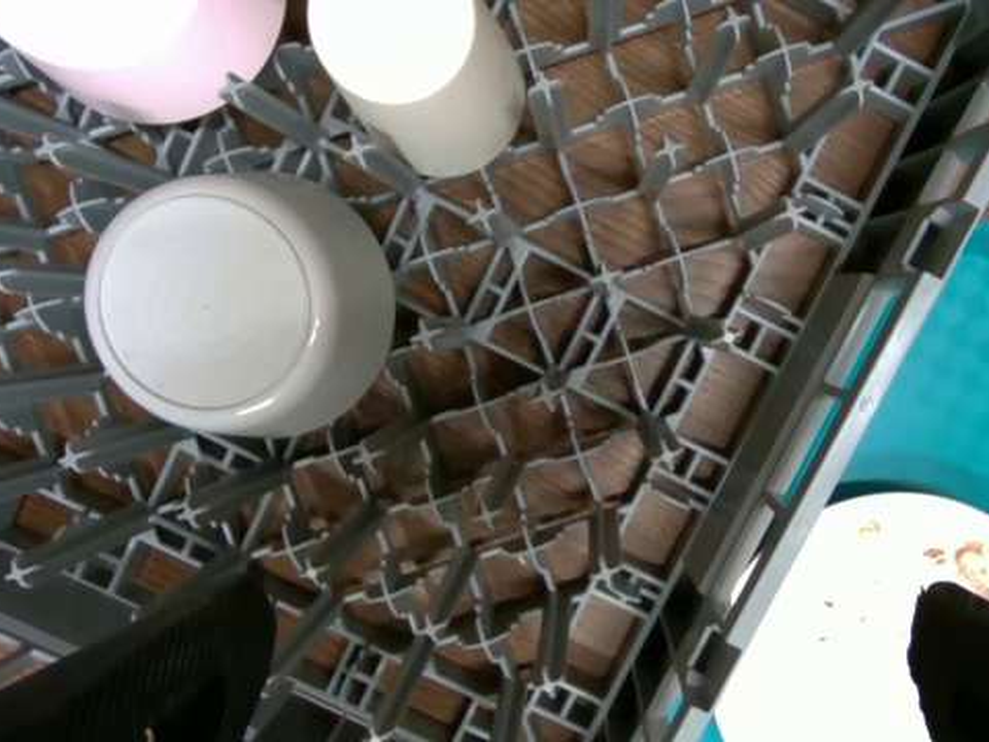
(1) Determine the left-right offset of the small pale round bowl at (237, 279) from the fingertips.
Solution: 13.3 cm to the left.
(2) Project the fingertip-to-small pale round bowl at (237, 279) vector onto the approach axis: how long is it?
Solution: 16.9 cm.
